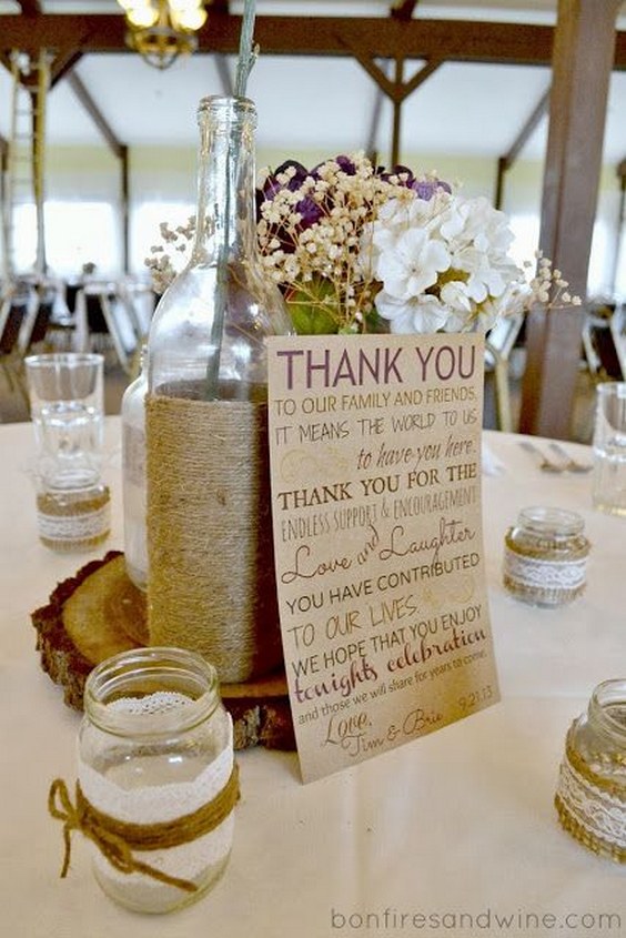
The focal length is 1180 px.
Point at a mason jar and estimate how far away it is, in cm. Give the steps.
Pixel: (157, 778)
Edge pixels: (152, 647), (161, 911)
Apparent size = sqrt((161 - 152)^2 + (911 - 647)^2) = 264 px
True size: about 10.5 cm
Distance from the camera = focal length * true size / apparent size = 1180 * 10.5 / 264 = 46.9 cm
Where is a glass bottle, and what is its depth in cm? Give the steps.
Pixel: (213, 421)
Edge pixels: (218, 97), (222, 678)
Apparent size = sqrt((222 - 218)^2 + (678 - 97)^2) = 581 px
True size: about 28.2 cm
Distance from the camera = focal length * true size / apparent size = 1180 * 28.2 / 581 = 57.3 cm
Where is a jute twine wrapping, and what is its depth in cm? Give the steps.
Pixel: (211, 534)
Edge pixels: (198, 401), (226, 681)
Apparent size = sqrt((226 - 198)^2 + (681 - 401)^2) = 281 px
True size: about 13.6 cm
Distance from the camera = focal length * true size / apparent size = 1180 * 13.6 / 281 = 57.1 cm
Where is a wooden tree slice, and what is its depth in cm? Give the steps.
Pixel: (122, 626)
Edge pixels: (49, 602), (293, 733)
Apparent size = sqrt((293 - 49)^2 + (733 - 602)^2) = 277 px
True size: about 14.7 cm
Distance from the camera = focal length * true size / apparent size = 1180 * 14.7 / 277 = 62.6 cm
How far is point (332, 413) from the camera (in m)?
0.56
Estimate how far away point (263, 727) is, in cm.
56.8
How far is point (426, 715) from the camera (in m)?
0.59
